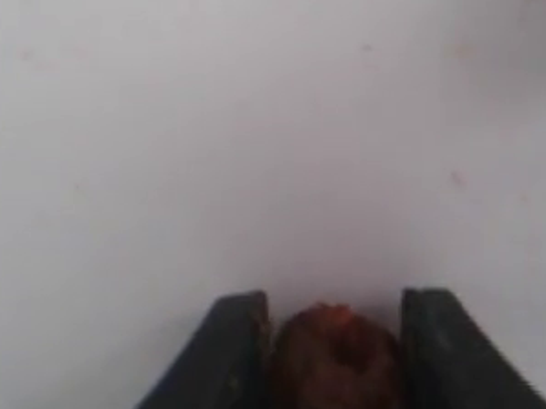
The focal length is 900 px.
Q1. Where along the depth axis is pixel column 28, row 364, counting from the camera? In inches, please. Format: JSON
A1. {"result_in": 5.3}

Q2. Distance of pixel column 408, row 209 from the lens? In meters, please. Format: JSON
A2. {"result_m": 0.123}

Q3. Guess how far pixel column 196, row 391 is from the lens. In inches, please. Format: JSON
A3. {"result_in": 3.7}

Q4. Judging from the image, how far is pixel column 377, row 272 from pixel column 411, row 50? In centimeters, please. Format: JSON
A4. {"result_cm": 3.2}

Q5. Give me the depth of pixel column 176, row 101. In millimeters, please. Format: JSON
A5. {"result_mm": 118}

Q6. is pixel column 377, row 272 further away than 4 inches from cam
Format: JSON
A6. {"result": true}

